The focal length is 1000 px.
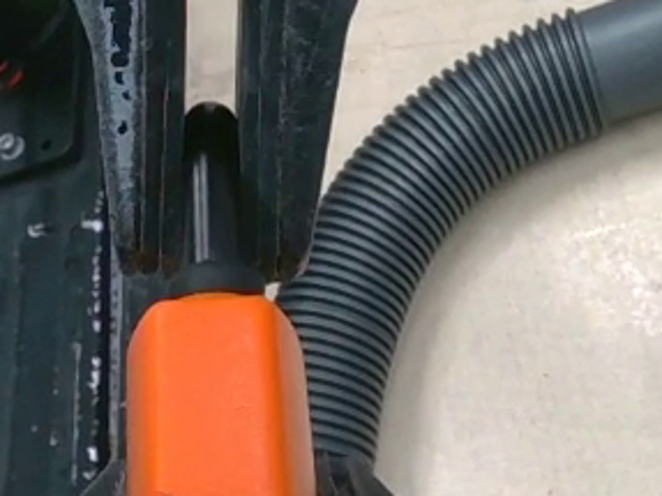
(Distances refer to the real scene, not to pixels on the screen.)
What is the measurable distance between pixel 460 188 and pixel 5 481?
0.714ft

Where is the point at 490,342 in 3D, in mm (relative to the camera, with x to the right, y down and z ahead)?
(56, 34, 361)

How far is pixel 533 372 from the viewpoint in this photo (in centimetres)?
34.9

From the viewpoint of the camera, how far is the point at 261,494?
9.4cm

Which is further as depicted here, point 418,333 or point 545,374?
point 418,333

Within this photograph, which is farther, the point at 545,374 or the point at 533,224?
the point at 533,224

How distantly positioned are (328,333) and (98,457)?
0.121 metres

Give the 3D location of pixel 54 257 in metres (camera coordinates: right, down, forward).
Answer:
(-0.128, 0.004, 0.453)

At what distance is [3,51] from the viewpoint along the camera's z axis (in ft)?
1.659

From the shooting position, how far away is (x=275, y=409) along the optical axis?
0.321ft

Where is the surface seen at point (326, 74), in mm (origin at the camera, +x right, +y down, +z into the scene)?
(-1, -19, 111)

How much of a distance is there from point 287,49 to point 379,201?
24.9 cm

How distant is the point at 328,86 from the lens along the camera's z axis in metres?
0.112

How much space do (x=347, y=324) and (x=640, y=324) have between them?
0.098 meters

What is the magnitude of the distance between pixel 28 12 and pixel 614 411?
0.342 metres

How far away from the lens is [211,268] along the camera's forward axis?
0.353 ft

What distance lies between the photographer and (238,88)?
11.2 cm

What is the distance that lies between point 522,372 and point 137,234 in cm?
25.6

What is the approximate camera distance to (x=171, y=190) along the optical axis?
4.48 inches

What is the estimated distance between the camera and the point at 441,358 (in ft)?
1.194
